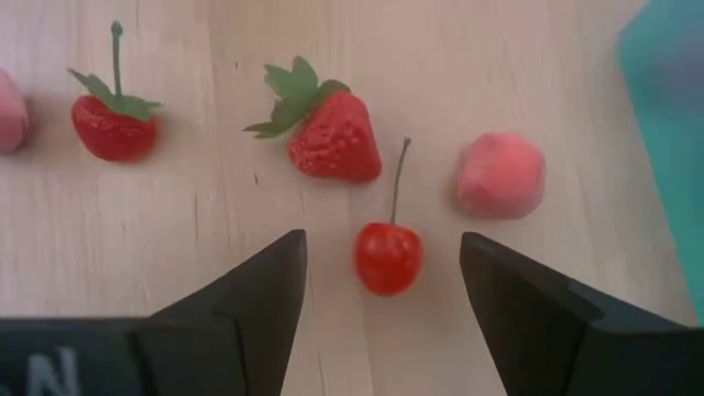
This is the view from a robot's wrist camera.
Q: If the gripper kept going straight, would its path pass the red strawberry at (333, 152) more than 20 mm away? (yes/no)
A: Yes
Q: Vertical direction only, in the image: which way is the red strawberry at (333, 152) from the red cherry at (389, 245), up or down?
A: Up
